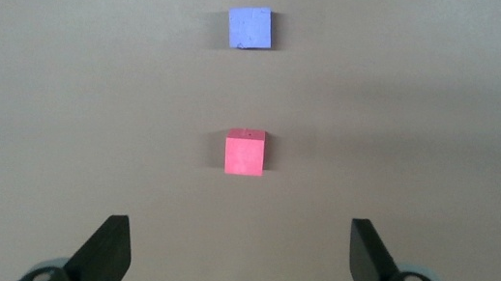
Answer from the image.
Right now, the pinkish-red cube seen at (244,151) is 42.4 centimetres from the gripper tips.
Measured from the fingertips, the blue-purple cube seen at (250,27) is 42.9 centimetres away.
